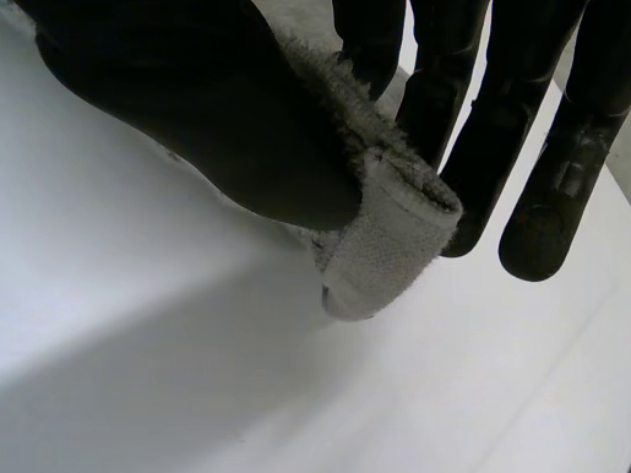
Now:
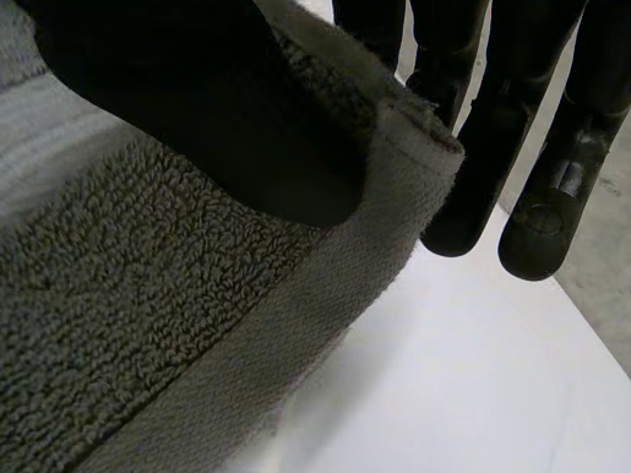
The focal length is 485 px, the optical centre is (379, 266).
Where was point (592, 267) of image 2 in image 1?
out of view
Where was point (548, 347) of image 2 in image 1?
[608, 256]
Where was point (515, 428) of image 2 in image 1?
[564, 298]
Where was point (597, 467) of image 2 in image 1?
[624, 338]
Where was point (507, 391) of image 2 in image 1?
[565, 276]
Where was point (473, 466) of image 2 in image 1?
[530, 309]
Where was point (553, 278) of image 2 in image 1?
[630, 206]
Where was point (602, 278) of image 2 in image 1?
out of view
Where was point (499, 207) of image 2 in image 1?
hidden
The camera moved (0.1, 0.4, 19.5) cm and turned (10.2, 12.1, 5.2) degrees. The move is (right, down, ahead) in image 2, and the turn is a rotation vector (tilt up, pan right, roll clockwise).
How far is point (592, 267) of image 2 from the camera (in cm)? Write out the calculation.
Same point in image 1: out of view, so can't triangulate
Depth ≈ 55.5 cm
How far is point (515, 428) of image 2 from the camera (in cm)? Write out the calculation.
Same point in image 1: (564, 298)
Lens distortion: small
With the camera's turn undone = (564, 298) rotated by (-10.2, -12.1, -5.2) degrees = (463, 370)
Disparity in y = 370 - 428 = -58 px
Pixels from centre = 370 - 266 = 104 px
Depth = (focal length × move down - pixels from centre × move ahead) / disparity = (485 × 0.4 - 104 × 19.5) / (-58) = (194 - 2028) / (-58) = -1834 / (-58) = 31.6 cm
